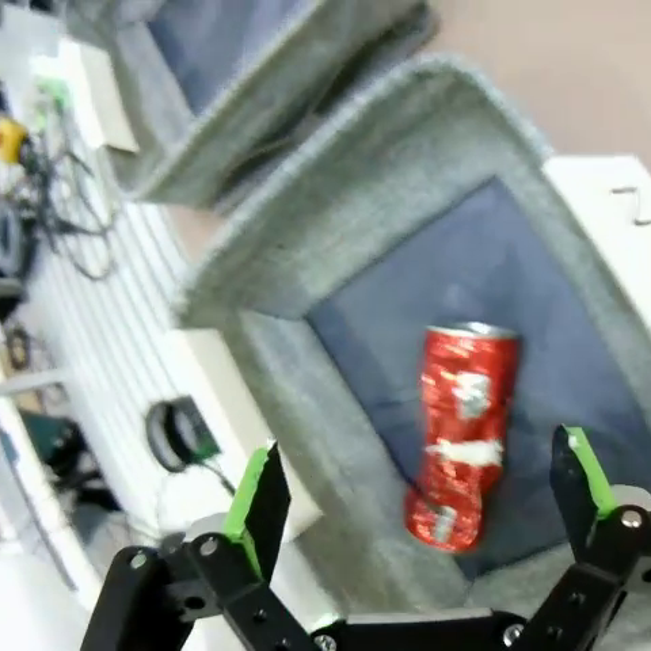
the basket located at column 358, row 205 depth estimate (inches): 11.3
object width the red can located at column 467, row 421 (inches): 1.8
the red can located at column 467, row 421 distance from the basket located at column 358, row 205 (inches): 5.5
